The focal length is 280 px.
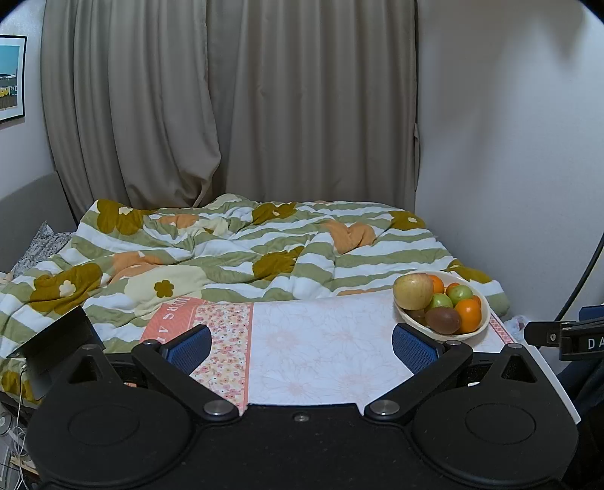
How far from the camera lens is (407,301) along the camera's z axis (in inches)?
17.06

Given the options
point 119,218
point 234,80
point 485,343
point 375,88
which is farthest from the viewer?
point 375,88

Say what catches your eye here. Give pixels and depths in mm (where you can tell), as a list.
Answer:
- black bracket (563, 336)
- bowl (485, 313): 450 mm

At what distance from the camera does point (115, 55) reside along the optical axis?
903 millimetres

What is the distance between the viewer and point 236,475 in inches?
1.60

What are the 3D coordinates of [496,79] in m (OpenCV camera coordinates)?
(0.742, -0.699, 0.704)

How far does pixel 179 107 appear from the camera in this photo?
114.2 cm

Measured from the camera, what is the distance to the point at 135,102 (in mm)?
1084

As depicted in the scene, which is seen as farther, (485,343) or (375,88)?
(375,88)

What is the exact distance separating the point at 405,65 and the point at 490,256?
1.098 meters

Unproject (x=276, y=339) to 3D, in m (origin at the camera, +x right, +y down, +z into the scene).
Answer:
(-0.043, 0.127, 0.455)

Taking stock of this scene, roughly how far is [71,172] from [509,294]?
2268 mm

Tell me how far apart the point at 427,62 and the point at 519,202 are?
2.982 feet

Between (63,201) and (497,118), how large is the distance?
2.226 metres

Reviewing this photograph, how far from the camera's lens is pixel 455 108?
1009 millimetres

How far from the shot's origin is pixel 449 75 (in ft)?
3.179

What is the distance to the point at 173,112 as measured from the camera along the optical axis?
3.767 ft

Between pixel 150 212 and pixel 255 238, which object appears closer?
pixel 255 238
